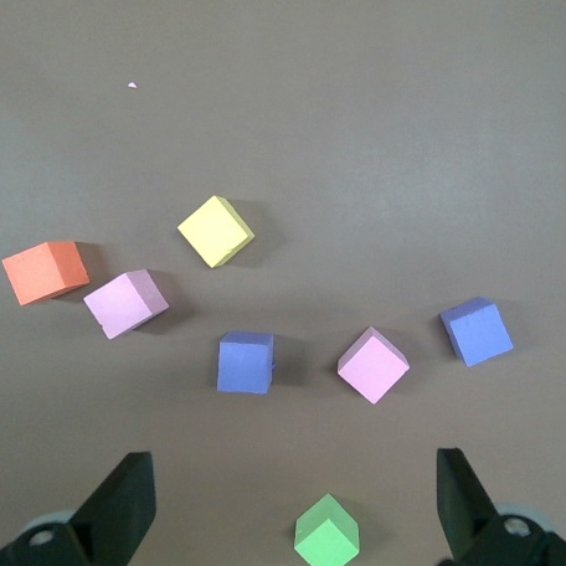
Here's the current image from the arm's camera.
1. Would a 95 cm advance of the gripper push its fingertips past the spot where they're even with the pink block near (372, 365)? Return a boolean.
True
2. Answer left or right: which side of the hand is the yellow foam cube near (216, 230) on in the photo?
left
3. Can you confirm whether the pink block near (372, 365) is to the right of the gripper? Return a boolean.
True
